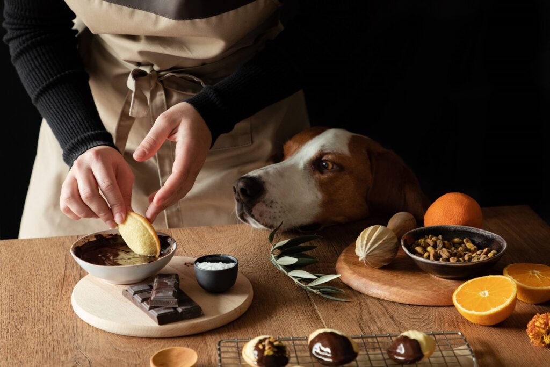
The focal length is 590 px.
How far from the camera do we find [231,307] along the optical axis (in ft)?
3.38

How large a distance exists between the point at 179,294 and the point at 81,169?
34 centimetres

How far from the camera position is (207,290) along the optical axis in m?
1.09

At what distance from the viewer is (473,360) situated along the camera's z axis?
2.85 feet

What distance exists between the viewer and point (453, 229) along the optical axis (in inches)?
47.6

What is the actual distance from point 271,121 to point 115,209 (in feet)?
2.01

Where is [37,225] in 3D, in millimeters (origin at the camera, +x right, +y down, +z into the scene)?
(-671, 119, 1674)

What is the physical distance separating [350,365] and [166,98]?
36.5 inches

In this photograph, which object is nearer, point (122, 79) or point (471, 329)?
point (471, 329)

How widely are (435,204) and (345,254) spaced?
0.83 ft

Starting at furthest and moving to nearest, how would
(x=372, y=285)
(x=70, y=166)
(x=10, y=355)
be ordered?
1. (x=70, y=166)
2. (x=372, y=285)
3. (x=10, y=355)

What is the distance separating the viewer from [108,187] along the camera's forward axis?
1153 mm

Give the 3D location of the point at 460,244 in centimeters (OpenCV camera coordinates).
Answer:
(37, 12, 118)

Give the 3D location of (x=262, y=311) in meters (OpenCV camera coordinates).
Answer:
(-0.02, 0.23, 1.06)

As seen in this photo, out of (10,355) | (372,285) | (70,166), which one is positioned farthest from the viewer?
(70,166)

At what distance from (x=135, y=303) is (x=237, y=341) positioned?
22 cm

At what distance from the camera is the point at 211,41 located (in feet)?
4.79

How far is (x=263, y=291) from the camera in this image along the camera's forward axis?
1.14 m

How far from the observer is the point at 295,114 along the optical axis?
1.72 meters

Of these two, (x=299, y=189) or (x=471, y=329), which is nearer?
(x=471, y=329)

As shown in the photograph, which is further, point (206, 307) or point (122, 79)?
point (122, 79)

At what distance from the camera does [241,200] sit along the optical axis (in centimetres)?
141

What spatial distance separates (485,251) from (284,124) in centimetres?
74
